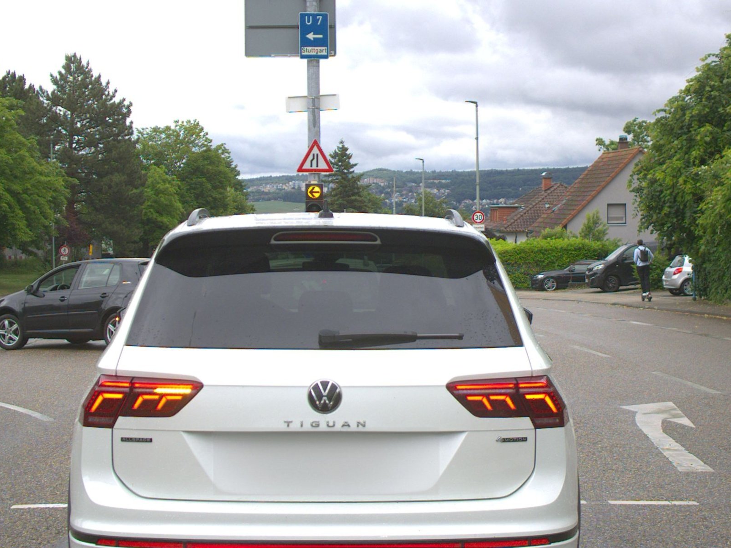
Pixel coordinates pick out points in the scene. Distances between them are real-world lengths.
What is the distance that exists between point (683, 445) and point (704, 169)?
112 ft

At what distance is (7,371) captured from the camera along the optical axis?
20948mm

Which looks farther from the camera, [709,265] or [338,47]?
[709,265]

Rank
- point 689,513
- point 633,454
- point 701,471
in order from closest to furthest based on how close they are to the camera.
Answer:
point 689,513
point 701,471
point 633,454

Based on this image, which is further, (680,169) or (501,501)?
(680,169)

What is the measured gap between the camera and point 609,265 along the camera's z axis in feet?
204

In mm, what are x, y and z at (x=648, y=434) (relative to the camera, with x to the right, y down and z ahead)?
(2358, 1328, 13025)

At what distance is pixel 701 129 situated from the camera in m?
46.6

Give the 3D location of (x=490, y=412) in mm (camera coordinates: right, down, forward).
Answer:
(395, 436, 4962)

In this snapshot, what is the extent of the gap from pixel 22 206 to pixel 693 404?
66.0m

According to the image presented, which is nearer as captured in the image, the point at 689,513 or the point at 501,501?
the point at 501,501

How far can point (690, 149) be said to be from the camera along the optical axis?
153 feet

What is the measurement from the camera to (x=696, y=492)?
990 centimetres

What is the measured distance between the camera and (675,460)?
37.5 ft

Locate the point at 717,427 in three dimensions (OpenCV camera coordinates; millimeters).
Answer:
(3011, 1308, 13402)

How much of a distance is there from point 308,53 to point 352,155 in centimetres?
245

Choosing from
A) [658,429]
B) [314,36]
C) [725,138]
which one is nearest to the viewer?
[658,429]

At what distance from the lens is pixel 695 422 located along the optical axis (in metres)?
14.0

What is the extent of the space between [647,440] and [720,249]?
34.1m

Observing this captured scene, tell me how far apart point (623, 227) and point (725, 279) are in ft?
105

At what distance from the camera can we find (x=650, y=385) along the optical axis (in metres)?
17.9

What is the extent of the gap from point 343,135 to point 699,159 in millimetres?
15893

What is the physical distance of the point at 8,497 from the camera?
975cm
